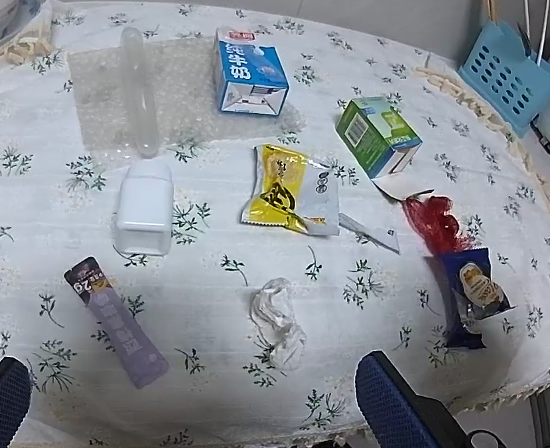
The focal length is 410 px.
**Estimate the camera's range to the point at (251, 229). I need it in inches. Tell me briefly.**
About 13.6 inches from the camera.

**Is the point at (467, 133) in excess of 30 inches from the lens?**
No

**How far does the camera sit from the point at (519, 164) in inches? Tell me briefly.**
I'd say 21.7 inches.

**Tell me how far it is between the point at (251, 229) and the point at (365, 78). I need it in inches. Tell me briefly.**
Around 12.7 inches, point to point.

